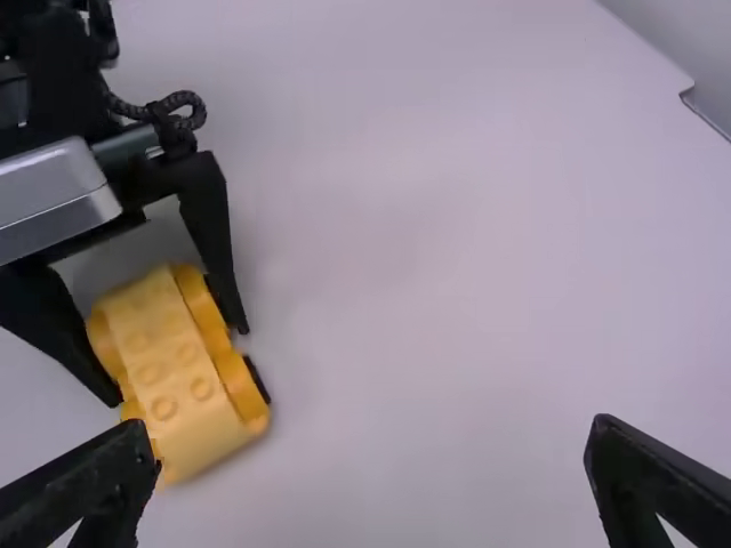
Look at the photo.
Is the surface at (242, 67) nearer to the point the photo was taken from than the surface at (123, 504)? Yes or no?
no
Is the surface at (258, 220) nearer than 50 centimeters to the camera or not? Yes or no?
yes
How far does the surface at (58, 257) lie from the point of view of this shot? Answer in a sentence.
The depth is 20.4 centimeters.
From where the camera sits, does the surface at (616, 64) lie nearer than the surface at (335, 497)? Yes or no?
no
